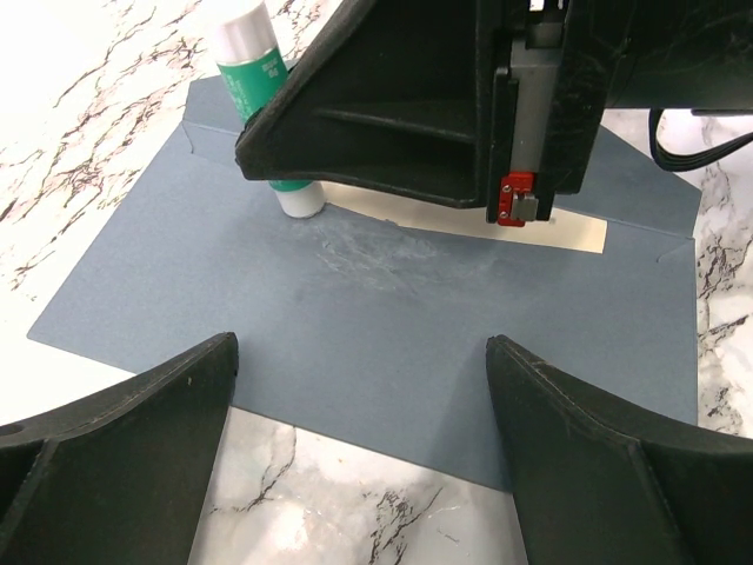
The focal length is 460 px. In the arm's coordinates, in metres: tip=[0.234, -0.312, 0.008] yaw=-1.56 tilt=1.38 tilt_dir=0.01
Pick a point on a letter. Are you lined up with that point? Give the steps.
Letter: pixel (577, 233)
Where the gripper would land if lowered straight down: (360, 351)
Gap right in the picture ≈ 0.083 m
Gap up in the picture ≈ 0.047 m
Picture right, in the arm's axes = (cos(yaw), sin(yaw)) = (cos(-1.56), sin(-1.56)) = (0.011, -1.000)
Picture up, in the arm's axes = (-sin(yaw), cos(yaw)) = (1.000, 0.011)
Move = gap right × picture right + gap up × picture up = 0.083 × (0.011, -1.000) + 0.047 × (1.000, 0.011) = (0.048, -0.082) m
New position = tip + move = (0.234, -0.312) + (0.048, -0.082) = (0.282, -0.394) m
Distance to move = √(0.048² + (-0.082)²) = 0.095 m
Lined up (within 0.02 m)? 0.095 ≥ 0.02, so no
